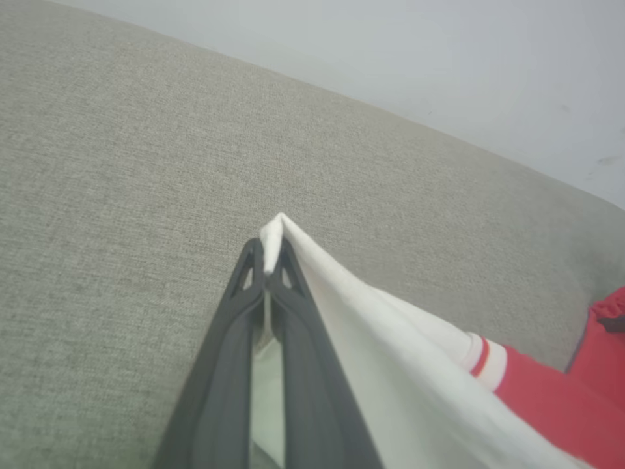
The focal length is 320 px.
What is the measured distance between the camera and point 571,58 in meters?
0.559

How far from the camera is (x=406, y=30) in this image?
0.505m

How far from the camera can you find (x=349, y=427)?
0.188 ft

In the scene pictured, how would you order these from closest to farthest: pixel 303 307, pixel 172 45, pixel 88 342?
pixel 303 307, pixel 88 342, pixel 172 45

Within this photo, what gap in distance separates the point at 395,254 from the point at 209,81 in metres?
0.225

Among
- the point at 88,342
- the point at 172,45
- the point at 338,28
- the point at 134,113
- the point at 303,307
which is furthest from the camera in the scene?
the point at 338,28

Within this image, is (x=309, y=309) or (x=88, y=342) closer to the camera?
(x=309, y=309)

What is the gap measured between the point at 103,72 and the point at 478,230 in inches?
13.04

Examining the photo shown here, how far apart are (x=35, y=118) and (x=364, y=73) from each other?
0.499m

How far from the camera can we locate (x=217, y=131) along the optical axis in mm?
234

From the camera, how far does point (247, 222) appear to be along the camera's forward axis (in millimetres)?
189

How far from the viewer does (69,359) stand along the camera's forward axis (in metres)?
0.114

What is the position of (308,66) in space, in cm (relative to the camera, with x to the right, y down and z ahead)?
(-0.7, -28.5, 53.3)

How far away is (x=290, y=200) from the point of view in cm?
21.5

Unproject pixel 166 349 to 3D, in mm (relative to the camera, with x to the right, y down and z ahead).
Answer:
(-62, 48, 131)

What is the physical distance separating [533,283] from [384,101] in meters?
0.428

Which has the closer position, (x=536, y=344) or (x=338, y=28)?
(x=536, y=344)

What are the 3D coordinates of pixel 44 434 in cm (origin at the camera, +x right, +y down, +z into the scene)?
(-9.1, 6.9, 9.9)

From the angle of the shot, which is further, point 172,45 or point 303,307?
point 172,45

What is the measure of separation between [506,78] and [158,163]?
2.047 feet

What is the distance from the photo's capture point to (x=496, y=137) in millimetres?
665

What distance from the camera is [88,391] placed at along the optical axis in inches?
4.37

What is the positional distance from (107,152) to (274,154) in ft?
0.375
